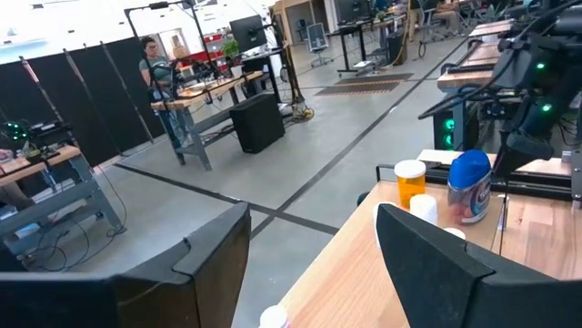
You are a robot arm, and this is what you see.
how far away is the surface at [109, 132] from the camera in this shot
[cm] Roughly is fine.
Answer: 447 centimetres
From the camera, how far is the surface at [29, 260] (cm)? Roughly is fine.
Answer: 257 centimetres
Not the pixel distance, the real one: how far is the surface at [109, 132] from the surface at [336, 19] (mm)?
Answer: 4367 millimetres
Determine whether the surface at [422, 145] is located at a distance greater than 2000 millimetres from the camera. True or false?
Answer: true
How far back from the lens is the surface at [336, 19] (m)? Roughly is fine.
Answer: 5.49 metres
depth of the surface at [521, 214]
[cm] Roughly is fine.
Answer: 60 centimetres
